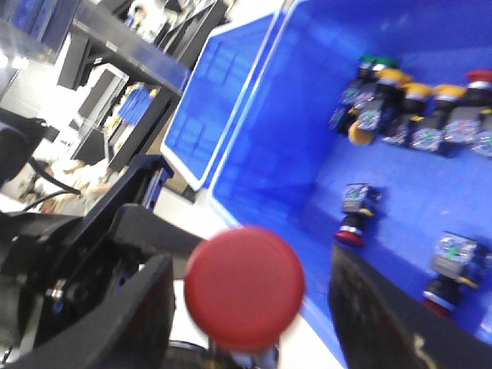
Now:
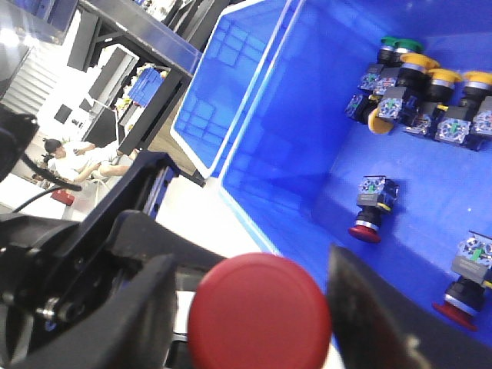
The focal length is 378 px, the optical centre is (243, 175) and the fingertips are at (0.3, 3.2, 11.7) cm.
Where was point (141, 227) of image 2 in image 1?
[140, 218]
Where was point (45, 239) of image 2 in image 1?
[53, 229]
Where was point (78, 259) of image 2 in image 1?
[82, 248]
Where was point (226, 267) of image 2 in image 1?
[218, 240]
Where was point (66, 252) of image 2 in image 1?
[72, 240]
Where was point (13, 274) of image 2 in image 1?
[25, 259]
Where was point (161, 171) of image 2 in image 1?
[156, 172]
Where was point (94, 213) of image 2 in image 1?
[96, 208]
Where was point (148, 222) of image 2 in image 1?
[147, 213]
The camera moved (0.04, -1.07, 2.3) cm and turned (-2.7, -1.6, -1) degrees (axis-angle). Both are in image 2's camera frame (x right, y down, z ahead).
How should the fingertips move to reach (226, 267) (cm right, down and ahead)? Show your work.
Same point in image 1: (218, 240)
Lens distortion: small
Without the rotation = (218, 240) rotated by (2.7, 1.6, 1) degrees = (228, 221)
Disparity in y = 221 - 267 = -46 px
Pixels from centre = 221 - 175 = 46 px
Depth = (focal length * move down - pixels from centre * move ahead) / disparity = (378 * (-1.07) - 46 * 2.3) / (-46) = (-404.46 - 105.8) / (-46) = -510.26 / (-46) = 11.1 cm
Right of the camera = (x - centre x) * depth / focal length = (226 - 243) * 11.1 / 378 = -0.5 cm
Down from the camera = (y - centre y) * depth / focal length = (267 - 175) * 11.1 / 378 = 2.7 cm
Offset = (right, down, depth) - fingertips = (-0.5, 2.7, 11.1) - (0.3, 3.2, 11.7) = (-0.8, -0.5, -0.6) cm
If I closed now, would that point be between the fingertips? yes
